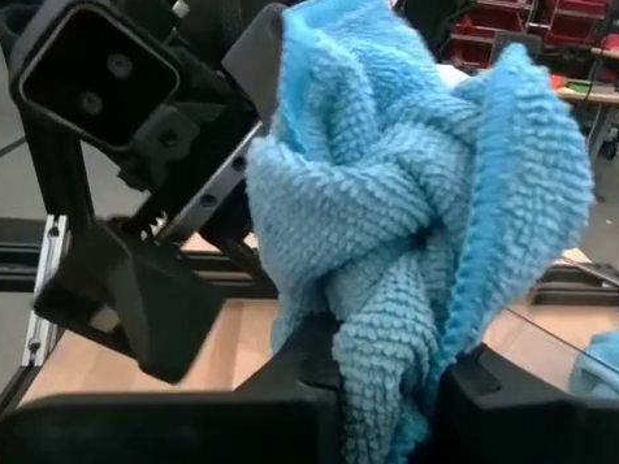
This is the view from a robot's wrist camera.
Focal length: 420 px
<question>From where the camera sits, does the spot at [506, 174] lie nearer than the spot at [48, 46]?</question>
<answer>yes</answer>
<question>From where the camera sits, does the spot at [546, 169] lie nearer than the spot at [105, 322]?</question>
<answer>yes</answer>
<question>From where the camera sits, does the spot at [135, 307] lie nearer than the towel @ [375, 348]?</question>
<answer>no</answer>
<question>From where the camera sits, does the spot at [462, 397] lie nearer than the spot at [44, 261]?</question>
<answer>yes</answer>
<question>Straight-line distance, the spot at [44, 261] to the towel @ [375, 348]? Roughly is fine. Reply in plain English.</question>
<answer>Looks like 470 millimeters.</answer>
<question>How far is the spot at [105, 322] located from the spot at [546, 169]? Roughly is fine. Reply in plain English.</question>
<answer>Around 174 millimeters.</answer>
